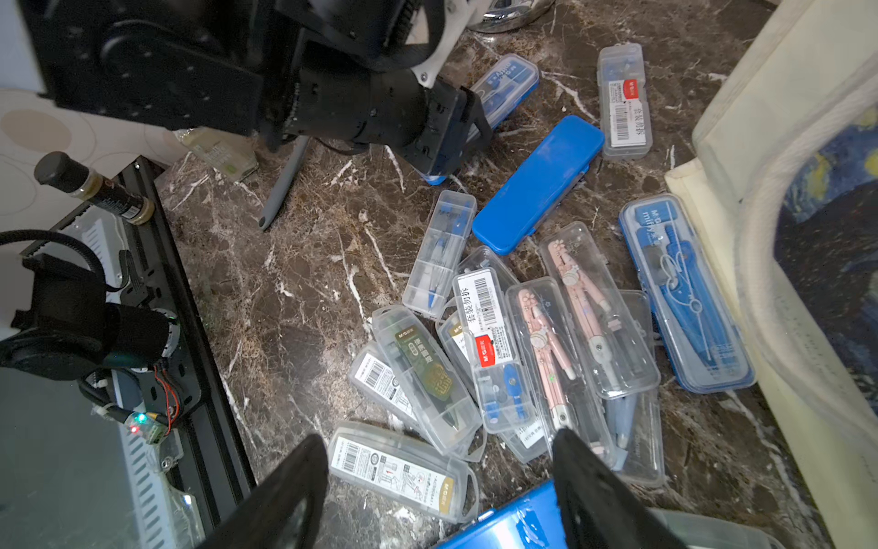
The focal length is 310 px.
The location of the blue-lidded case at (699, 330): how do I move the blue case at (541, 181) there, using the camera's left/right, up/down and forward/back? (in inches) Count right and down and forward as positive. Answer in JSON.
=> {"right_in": 4, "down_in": 5, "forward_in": -3}
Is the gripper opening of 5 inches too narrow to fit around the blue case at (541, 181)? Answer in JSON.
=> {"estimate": false}
